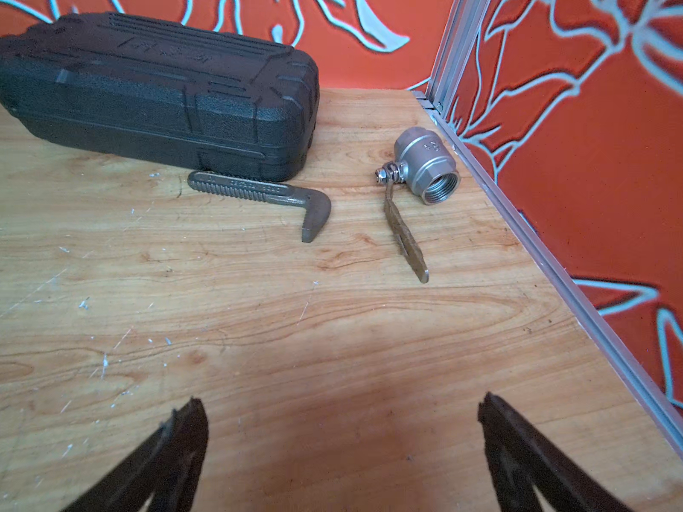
The segment joining the black case at <153, 88> and the ball valve at <426, 171> has a length of 22 cm.
The range from the camera to the L-shaped metal bar at <264, 195> is 24 cm.
Along the camera's viewing axis, the black case at <153, 88> is 21 cm out.
The image puts the spot at <182, 224> at a depth of 22 cm.
The distance separating the L-shaped metal bar at <264, 195> and the spot at <182, 224> is roughly 6 cm.
